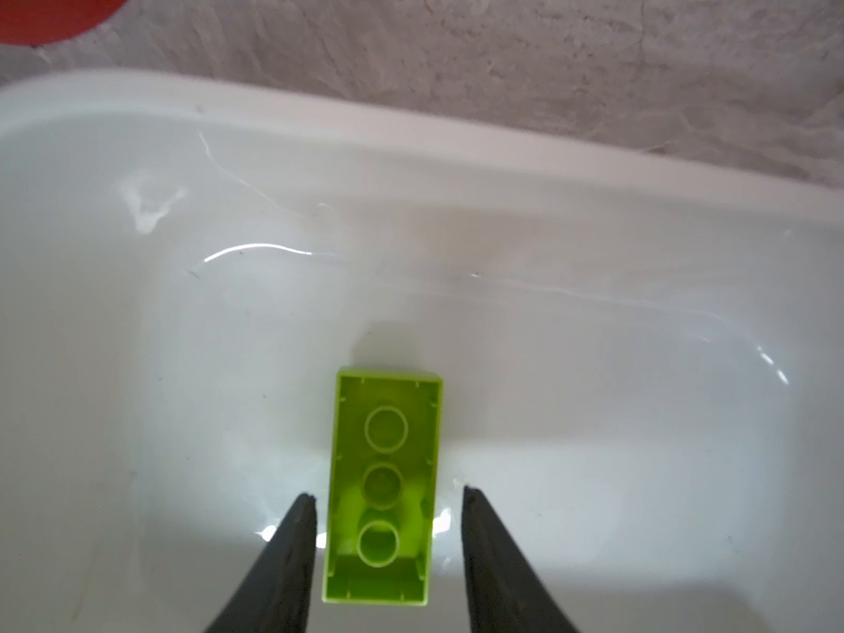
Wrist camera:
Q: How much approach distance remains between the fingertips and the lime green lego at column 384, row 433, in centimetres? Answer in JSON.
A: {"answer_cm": 1.5}
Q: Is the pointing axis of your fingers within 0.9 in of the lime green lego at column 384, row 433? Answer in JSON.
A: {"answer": true}
